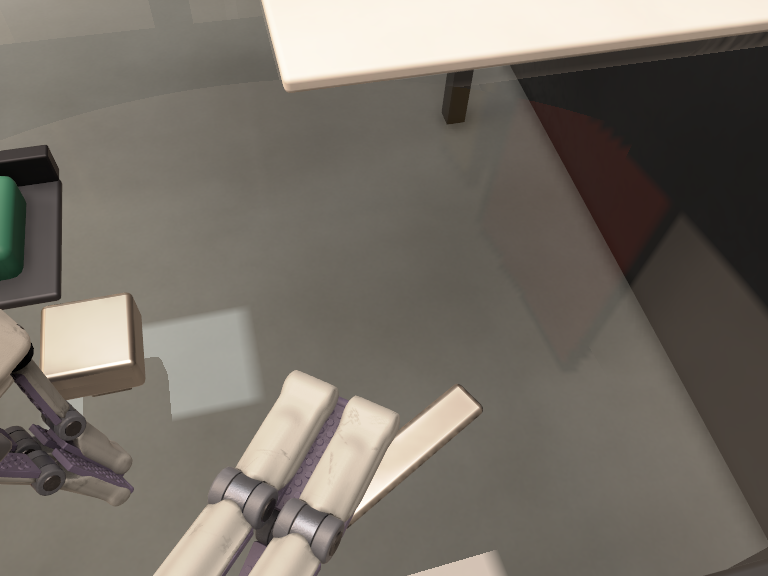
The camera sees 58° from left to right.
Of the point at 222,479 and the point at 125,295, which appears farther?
the point at 125,295

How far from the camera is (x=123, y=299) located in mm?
410

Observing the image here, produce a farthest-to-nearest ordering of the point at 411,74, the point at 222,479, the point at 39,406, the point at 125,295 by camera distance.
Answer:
the point at 411,74, the point at 125,295, the point at 39,406, the point at 222,479

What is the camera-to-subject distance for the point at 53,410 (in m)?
0.343

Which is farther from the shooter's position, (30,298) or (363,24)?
(363,24)

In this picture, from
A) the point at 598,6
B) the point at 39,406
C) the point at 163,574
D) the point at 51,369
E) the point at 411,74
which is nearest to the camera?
the point at 163,574

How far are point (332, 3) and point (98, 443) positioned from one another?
0.453 meters

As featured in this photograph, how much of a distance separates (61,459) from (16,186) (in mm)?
231

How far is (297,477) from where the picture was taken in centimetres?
25.7

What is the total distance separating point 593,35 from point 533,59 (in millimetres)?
60

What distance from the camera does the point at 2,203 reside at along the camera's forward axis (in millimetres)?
472

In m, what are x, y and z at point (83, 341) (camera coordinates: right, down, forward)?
(-0.169, 0.030, 0.393)

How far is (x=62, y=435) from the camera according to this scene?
1.151 feet

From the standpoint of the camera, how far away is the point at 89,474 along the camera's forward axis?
1.172ft

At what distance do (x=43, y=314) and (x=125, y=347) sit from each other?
0.055 metres

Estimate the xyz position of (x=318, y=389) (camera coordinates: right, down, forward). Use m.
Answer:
(-0.024, 0.038, 0.261)

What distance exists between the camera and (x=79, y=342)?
1.288ft

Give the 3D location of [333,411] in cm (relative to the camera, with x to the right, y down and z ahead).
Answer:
(-1.9, 4.7, 26.9)

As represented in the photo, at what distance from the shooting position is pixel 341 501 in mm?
237

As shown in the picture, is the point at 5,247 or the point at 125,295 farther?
the point at 5,247

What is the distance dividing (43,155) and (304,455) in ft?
1.179

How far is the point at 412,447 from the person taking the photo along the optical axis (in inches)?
16.26

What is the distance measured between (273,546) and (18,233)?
13.81 inches
